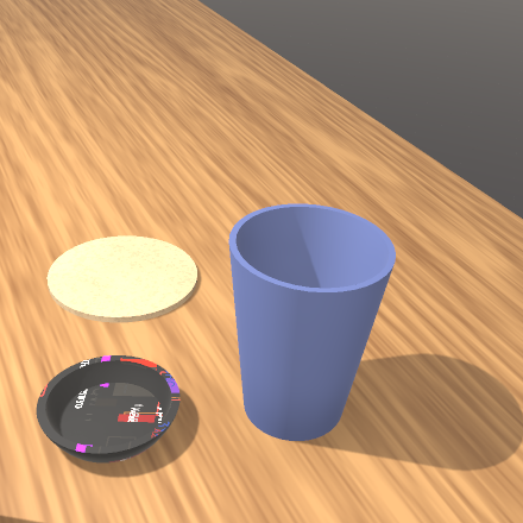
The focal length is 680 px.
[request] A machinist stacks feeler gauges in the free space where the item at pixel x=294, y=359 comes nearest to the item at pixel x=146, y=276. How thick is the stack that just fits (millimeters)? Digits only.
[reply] 76
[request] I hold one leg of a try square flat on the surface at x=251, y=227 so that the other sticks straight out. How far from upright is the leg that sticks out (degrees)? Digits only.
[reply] 83
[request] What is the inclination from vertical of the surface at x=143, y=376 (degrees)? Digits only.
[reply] 25
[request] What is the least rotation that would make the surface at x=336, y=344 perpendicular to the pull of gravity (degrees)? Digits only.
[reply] 83
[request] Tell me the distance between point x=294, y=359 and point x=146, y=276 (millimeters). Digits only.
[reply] 167
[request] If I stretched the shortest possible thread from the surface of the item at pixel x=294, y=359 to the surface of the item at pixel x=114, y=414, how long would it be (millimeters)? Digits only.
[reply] 30
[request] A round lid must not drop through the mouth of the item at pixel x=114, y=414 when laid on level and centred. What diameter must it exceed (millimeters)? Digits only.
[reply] 57
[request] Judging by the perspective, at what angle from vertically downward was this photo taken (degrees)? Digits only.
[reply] 57
